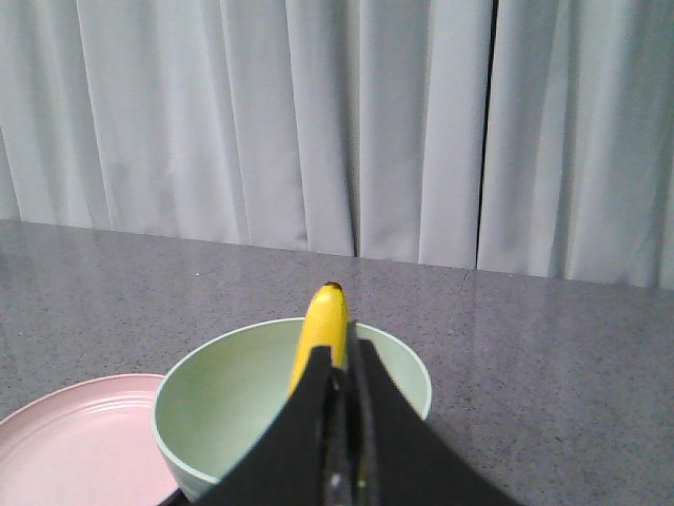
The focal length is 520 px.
If I drew a straight line from pixel column 61, row 335 to the bowl seen at column 211, row 394, how long would it be? 335 mm.
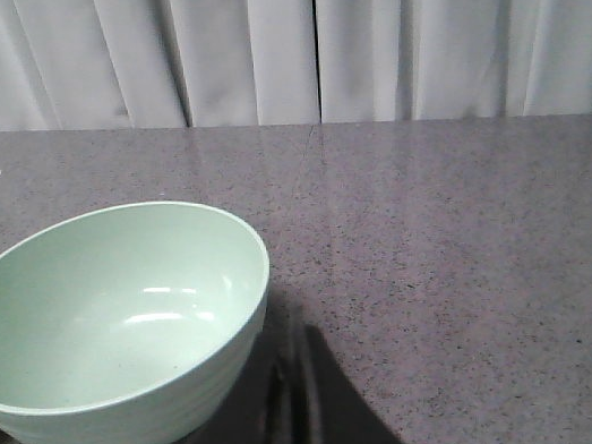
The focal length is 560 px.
If I drew a straight line from the bowl seen at column 101, row 324 to pixel column 32, row 153, how long would it be? 457 mm.
